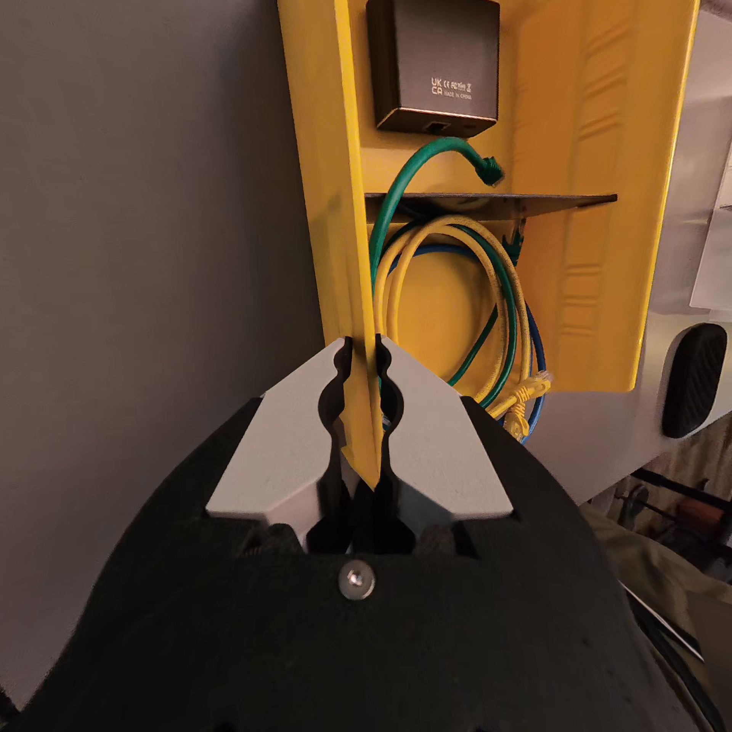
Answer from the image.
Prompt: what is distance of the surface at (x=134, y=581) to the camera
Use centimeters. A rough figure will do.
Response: 5 cm

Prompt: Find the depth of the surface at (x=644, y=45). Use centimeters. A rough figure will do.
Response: 18 cm

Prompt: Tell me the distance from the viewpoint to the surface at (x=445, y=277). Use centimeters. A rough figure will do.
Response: 25 cm

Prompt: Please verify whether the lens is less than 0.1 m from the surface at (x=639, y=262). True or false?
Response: false

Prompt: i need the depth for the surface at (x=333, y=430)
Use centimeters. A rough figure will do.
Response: 21 cm

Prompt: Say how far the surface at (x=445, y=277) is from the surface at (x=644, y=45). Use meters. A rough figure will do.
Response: 0.17 m

